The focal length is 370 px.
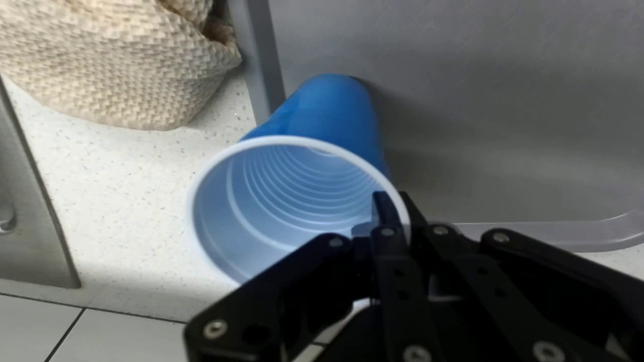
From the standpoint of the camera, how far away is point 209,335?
82 millimetres

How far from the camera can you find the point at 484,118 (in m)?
0.250

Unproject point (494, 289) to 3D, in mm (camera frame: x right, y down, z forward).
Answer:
(40, 27, 88)

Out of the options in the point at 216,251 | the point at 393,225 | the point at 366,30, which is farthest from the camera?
the point at 366,30

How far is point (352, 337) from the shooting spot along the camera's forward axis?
84mm

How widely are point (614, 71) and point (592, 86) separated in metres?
0.013

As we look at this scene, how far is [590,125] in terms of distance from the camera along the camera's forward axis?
0.246 m

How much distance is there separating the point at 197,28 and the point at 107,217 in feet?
0.760

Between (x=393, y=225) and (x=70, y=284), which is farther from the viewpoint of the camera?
(x=70, y=284)

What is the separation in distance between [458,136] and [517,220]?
0.321ft

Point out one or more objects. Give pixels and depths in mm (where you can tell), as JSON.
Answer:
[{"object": "blue cup", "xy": [329, 110]}, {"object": "beige towel", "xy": [116, 65], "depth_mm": 196}]

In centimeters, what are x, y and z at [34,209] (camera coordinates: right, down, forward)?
(-27.3, 3.1, 34.5)

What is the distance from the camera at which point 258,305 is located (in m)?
0.091

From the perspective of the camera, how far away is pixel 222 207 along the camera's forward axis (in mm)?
175

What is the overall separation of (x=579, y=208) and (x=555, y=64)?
12.5 centimetres

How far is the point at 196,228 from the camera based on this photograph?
0.160 meters

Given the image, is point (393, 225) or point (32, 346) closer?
point (393, 225)

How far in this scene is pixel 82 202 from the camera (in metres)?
0.336
